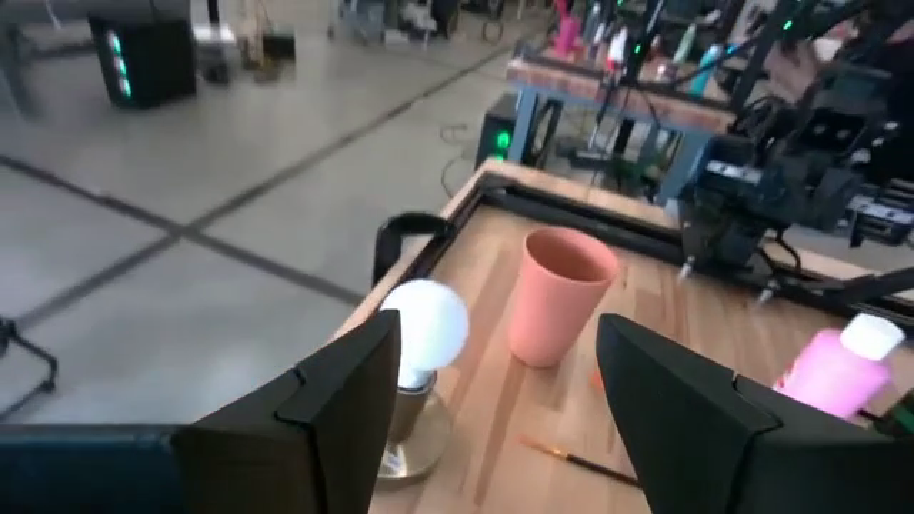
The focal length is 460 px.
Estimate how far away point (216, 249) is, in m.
1.85
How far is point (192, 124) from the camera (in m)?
2.76
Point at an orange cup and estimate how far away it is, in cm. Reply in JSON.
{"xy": [561, 291], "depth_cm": 38.8}
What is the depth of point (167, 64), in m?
2.85
